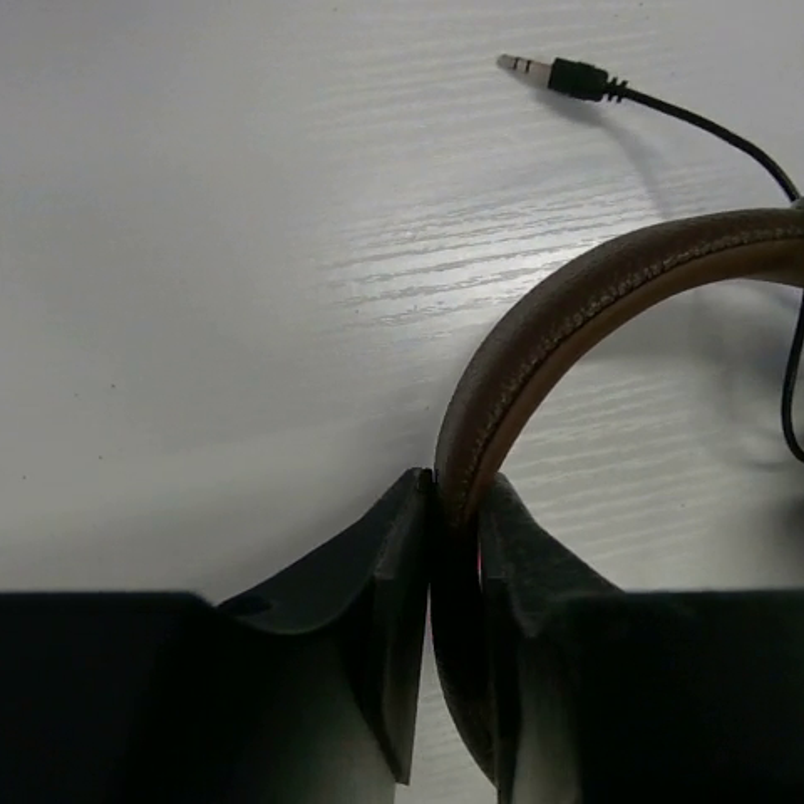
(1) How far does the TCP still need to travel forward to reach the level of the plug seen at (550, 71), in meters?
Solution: 0.096
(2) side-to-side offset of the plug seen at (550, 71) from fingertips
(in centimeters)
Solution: 2.5 to the right
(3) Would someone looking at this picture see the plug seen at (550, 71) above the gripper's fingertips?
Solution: yes
